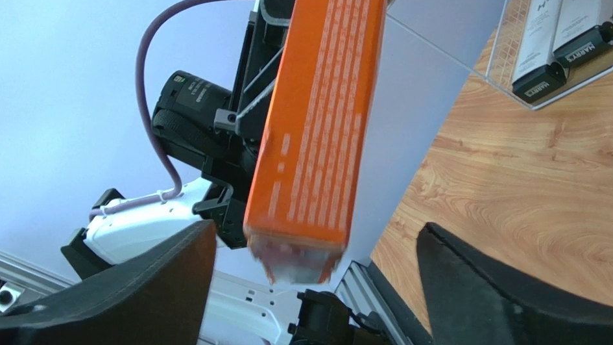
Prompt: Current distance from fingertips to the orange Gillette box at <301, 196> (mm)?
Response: 58

